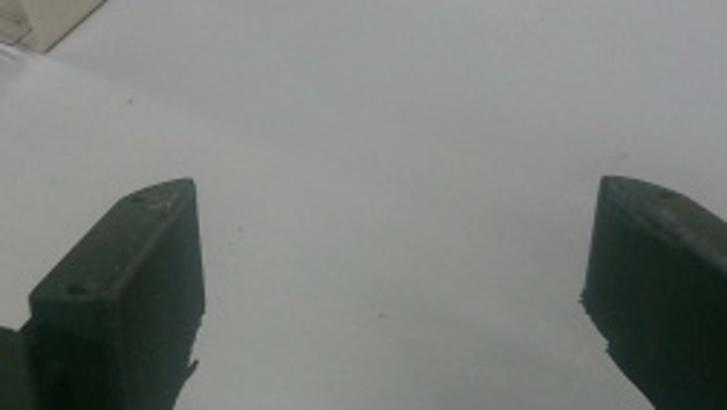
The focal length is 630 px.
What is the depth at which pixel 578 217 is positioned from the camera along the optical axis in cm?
17.5

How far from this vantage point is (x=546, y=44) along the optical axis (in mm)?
217

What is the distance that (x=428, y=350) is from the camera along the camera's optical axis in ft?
0.522

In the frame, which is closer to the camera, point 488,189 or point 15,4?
point 488,189

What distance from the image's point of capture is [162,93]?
235 millimetres

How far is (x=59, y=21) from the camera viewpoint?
0.262 m

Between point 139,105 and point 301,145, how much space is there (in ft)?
0.231

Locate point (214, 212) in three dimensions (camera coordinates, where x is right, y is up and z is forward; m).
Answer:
(-0.047, -0.002, 0.197)

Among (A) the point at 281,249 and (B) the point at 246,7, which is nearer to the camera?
(A) the point at 281,249

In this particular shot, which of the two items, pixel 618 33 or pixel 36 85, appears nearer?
pixel 618 33

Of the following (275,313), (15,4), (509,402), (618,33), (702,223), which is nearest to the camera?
(702,223)

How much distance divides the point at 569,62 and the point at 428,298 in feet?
0.323

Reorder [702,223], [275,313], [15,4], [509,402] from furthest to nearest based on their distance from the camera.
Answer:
[15,4] → [275,313] → [509,402] → [702,223]

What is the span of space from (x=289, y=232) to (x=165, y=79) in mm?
94

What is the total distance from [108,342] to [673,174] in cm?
16.2

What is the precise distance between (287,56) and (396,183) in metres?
0.076

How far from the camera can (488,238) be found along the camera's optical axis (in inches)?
6.92

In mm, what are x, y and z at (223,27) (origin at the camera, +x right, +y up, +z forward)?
(-56, 71, 253)

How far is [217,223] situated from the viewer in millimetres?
194

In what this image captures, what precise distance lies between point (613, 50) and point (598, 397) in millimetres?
119

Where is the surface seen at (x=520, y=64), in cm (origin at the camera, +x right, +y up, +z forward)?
(5.3, 4.7, 21.3)

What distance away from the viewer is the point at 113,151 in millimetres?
221

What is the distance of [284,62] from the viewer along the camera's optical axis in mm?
234
